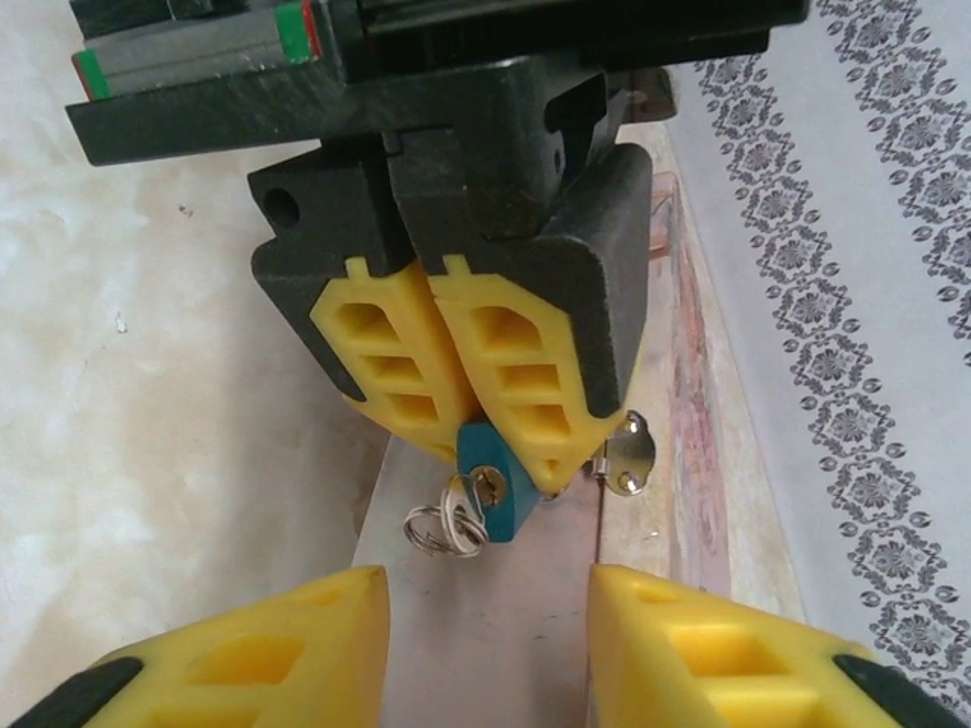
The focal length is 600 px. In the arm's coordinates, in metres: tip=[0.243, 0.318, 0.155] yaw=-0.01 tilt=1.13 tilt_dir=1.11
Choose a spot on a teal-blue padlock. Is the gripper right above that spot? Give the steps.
Teal-blue padlock: pixel (495, 483)
Spot straight below the gripper: (173, 646)
Gap right in the picture ≈ 0.011 m
Gap up in the picture ≈ 0.022 m
Picture right, in the arm's axes = (cos(yaw), sin(yaw)) = (cos(-0.01), sin(-0.01)) = (1.000, -0.010)
Picture up, in the arm's axes = (-sin(yaw), cos(yaw)) = (0.010, 1.000)
Move = gap right × picture right + gap up × picture up = 0.011 × (1.000, -0.010) + 0.022 × (0.010, 1.000) = (0.011, 0.022) m
Goal = tip + move = (0.243, 0.318) + (0.011, 0.022) = (0.254, 0.340) m
Length of the move = √(0.011² + 0.022²) = 0.025 m
Lined up (within 0.02 m)? 0.025 ≥ 0.02, so no
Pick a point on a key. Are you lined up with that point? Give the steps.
Key: pixel (460, 508)
Spot straight below the gripper: (173, 646)
Gap right in the picture ≈ 0.010 m
Gap up in the picture ≈ 0.019 m
Picture right, in the arm's axes = (cos(yaw), sin(yaw)) = (cos(-0.01), sin(-0.01)) = (1.000, -0.010)
Picture up, in the arm's axes = (-sin(yaw), cos(yaw)) = (0.010, 1.000)
Move = gap right × picture right + gap up × picture up = 0.010 × (1.000, -0.010) + 0.019 × (0.010, 1.000) = (0.010, 0.019) m
Goal = tip + move = (0.243, 0.318) + (0.010, 0.019) = (0.253, 0.337) m
Length of the move = √(0.010² + 0.019²) = 0.021 m
Lined up (within 0.02 m)? 0.021 ≥ 0.02, so no
